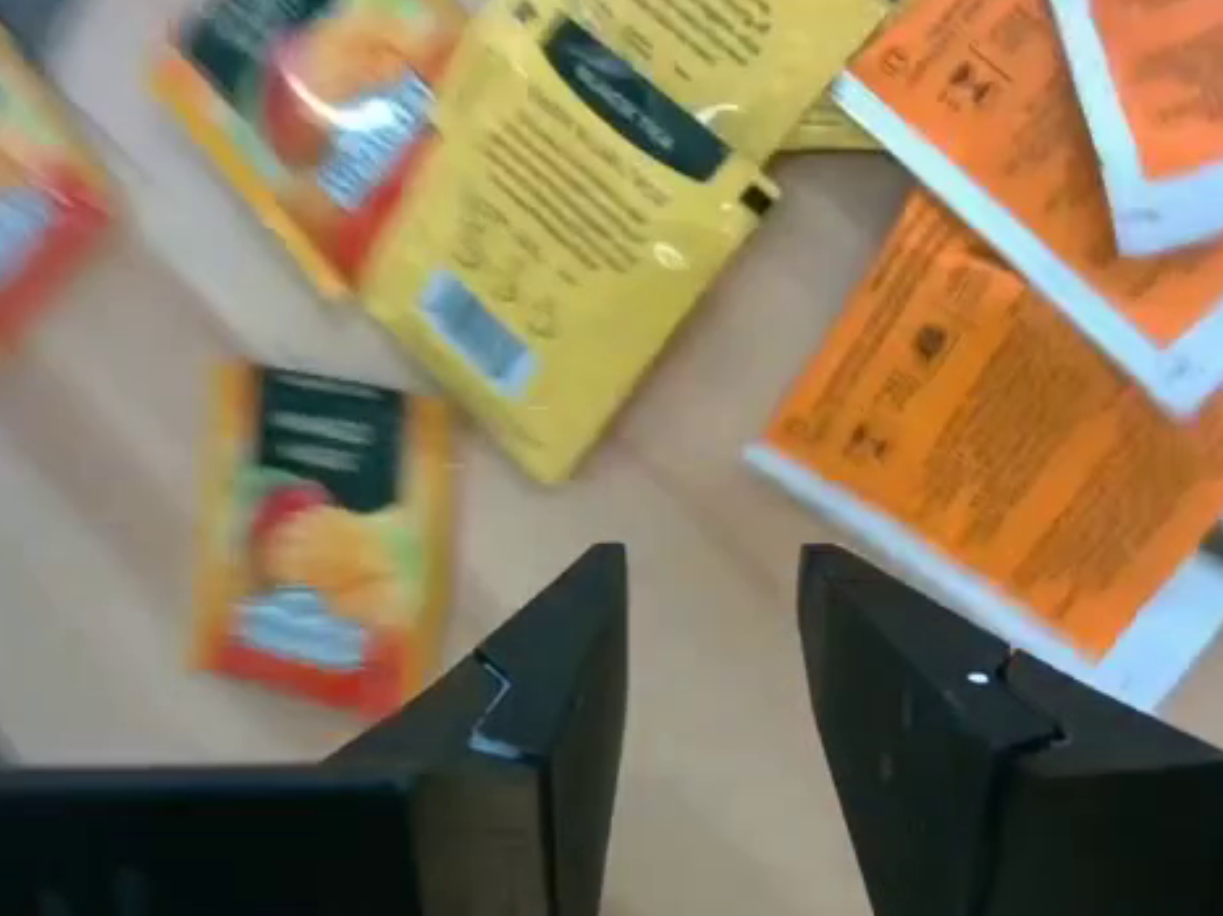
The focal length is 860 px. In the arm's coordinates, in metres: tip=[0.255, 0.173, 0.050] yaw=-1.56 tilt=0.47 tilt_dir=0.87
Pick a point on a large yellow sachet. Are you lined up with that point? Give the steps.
Large yellow sachet: pixel (599, 158)
Spot straight below the gripper: (813, 526)
Gap right in the image: about -0.038 m
Gap up in the image: about 0.069 m
Image right, in the arm's axes = (cos(yaw), sin(yaw)) = (cos(-1.56), sin(-1.56)) = (0.011, -1.000)
Image up, in the arm's axes = (-sin(yaw), cos(yaw)) = (1.000, 0.011)
Move = gap right * image right + gap up * image up = -0.038 * (0.011, -1.000) + 0.069 * (1.000, 0.011) = (0.069, 0.039) m
New position = tip + move = (0.255, 0.173) + (0.069, 0.039) = (0.324, 0.212) m
Distance to move = sqrt(0.069^2 + 0.039^2) = 0.079 m
Lined up (within 0.02 m)? 0.079 >= 0.02, so no
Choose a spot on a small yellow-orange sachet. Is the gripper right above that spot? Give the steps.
Small yellow-orange sachet: pixel (313, 526)
Spot straight below the gripper: (813, 526)
Gap right in the image: about -0.111 m
Gap up in the image: about -0.005 m
Image right, in the arm's axes = (cos(yaw), sin(yaw)) = (cos(-1.56), sin(-1.56)) = (0.011, -1.000)
Image up, in the arm's axes = (-sin(yaw), cos(yaw)) = (1.000, 0.011)
Move = gap right * image right + gap up * image up = -0.111 * (0.011, -1.000) + (-0.005) * (1.000, 0.011) = (-0.006, 0.111) m
New position = tip + move = (0.255, 0.173) + (-0.006, 0.111) = (0.249, 0.284) m
Distance to move = sqrt((-0.006)^2 + 0.111^2) = 0.111 m
Lined up (within 0.02 m)? 0.111 >= 0.02, so no
